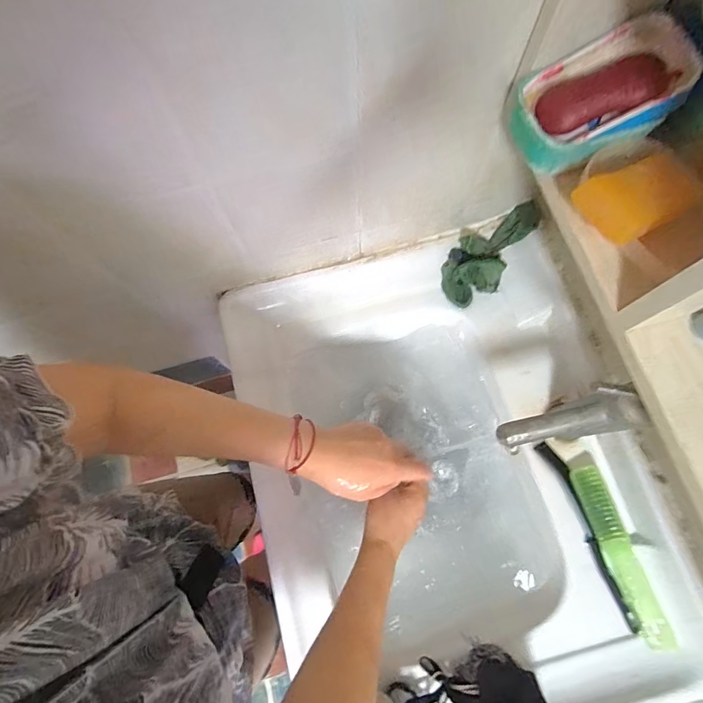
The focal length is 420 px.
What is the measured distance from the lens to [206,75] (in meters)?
0.31

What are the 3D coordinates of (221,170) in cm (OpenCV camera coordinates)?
(-12.1, -16.8, 38.6)

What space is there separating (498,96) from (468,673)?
589mm

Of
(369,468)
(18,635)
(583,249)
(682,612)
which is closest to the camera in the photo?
(18,635)

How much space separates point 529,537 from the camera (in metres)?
0.56

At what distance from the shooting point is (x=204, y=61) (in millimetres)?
299

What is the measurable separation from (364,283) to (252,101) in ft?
1.01

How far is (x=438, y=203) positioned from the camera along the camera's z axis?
0.54 m

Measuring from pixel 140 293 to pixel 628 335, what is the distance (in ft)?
1.75

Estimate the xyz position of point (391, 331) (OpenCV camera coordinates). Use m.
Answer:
(0.061, -0.030, 0.631)

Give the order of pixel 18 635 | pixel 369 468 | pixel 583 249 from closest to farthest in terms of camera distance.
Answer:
pixel 18 635
pixel 583 249
pixel 369 468

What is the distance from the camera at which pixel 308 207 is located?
1.557 ft

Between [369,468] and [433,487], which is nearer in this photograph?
[369,468]

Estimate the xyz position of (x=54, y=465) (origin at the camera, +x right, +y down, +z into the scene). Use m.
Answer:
(-0.194, 0.075, 0.272)

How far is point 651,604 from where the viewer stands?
48.2 centimetres

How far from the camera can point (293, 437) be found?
0.40 m

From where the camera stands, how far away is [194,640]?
0.34m

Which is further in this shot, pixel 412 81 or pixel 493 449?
pixel 493 449

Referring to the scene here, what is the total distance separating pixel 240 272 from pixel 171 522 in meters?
0.32

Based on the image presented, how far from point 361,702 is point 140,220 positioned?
474 mm

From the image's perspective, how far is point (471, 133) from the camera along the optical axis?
428mm

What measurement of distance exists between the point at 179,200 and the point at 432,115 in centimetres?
25.6

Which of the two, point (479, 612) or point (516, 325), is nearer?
point (479, 612)
